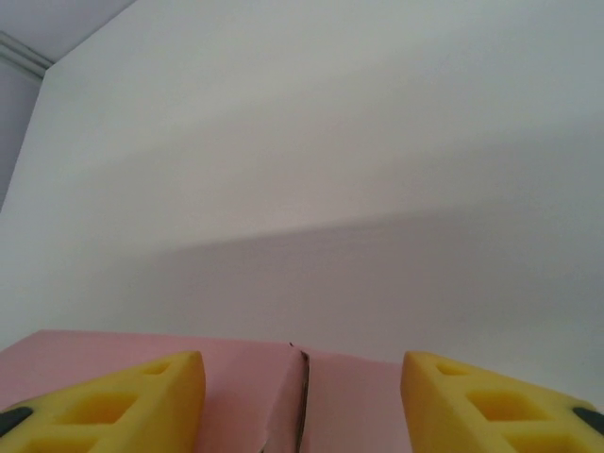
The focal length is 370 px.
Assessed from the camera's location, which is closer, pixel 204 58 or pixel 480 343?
pixel 480 343

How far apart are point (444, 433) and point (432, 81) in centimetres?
18.9

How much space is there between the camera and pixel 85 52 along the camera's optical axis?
0.560 meters

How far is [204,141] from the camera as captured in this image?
31.3 cm

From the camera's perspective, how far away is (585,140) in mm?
156

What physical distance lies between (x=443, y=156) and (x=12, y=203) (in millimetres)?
613

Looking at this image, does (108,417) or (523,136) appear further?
(523,136)

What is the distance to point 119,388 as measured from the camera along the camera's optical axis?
71mm

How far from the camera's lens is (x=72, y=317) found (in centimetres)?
34.9

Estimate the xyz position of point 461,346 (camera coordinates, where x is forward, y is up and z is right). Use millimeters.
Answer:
(159, -52, 68)

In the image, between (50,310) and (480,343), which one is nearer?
(480,343)

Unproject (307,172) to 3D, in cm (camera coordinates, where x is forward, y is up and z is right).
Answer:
(23.8, 3.5, 0.2)

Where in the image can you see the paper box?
(236, 382)

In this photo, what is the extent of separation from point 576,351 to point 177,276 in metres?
0.244

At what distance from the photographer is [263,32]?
31.2 cm

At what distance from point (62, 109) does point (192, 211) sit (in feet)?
1.312

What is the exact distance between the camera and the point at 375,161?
0.212 m

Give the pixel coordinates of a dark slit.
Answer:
(303, 402)

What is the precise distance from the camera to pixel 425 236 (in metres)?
0.183
